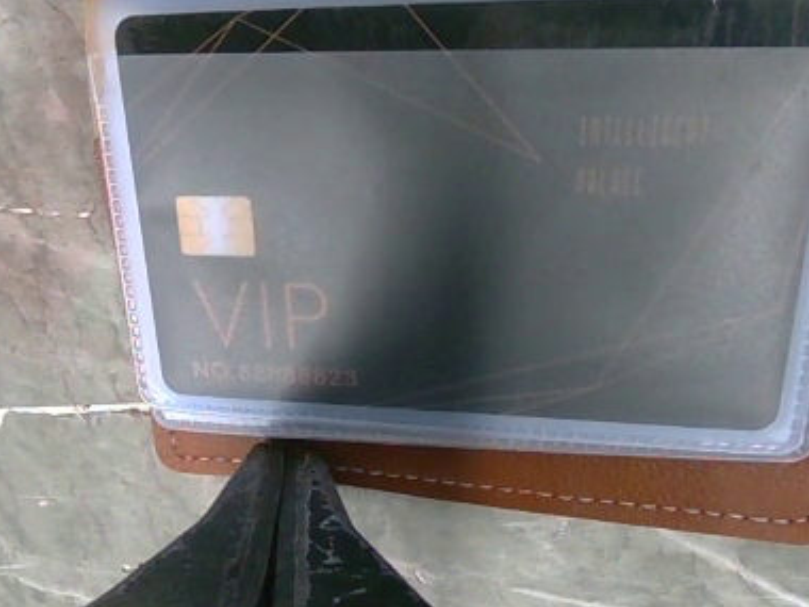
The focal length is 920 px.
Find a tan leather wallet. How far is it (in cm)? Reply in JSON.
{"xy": [718, 497], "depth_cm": 12.8}
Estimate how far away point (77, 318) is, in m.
0.154
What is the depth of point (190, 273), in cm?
12.9
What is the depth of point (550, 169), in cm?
11.1
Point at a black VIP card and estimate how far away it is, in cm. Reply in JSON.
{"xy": [480, 192], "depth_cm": 11.5}
